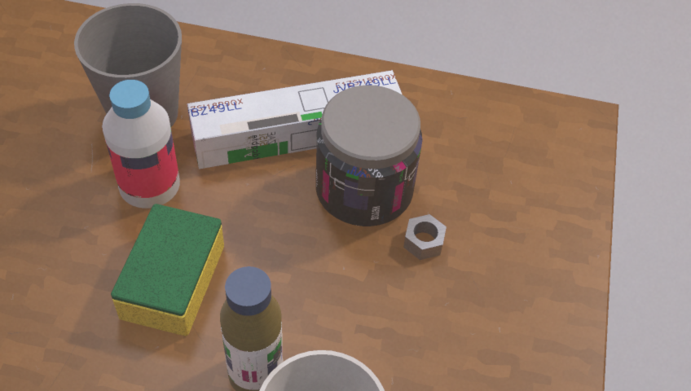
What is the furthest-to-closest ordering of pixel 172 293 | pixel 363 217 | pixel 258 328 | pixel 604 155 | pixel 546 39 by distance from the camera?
pixel 546 39 > pixel 604 155 > pixel 363 217 > pixel 172 293 > pixel 258 328

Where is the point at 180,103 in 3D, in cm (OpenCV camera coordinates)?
(-15.7, -8.8, 85.1)

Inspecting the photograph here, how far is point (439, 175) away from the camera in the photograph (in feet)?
2.666

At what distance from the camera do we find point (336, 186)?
737 millimetres

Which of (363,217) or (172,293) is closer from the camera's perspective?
(172,293)

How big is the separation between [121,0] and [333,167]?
1351 mm

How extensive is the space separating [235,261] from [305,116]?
0.145 meters

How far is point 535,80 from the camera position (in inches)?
72.24

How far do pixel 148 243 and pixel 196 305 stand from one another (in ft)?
0.206

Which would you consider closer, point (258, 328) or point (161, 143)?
point (258, 328)

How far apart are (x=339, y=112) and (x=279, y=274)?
14.3 centimetres

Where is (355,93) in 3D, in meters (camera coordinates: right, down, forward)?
(0.008, -0.085, 0.739)

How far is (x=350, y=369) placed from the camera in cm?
61.5

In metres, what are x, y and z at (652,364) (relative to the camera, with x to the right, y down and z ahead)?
(0.503, 0.277, 1.464)

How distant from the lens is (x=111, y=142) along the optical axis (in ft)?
2.345

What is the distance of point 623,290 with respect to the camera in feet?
5.072

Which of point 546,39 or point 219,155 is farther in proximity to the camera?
point 546,39

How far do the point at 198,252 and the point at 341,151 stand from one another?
13.9cm

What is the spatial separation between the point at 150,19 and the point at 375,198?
0.859ft

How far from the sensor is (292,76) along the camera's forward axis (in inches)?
34.57

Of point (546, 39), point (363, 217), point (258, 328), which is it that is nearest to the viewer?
point (258, 328)

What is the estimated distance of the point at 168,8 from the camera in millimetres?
1914

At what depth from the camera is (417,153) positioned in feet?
2.391
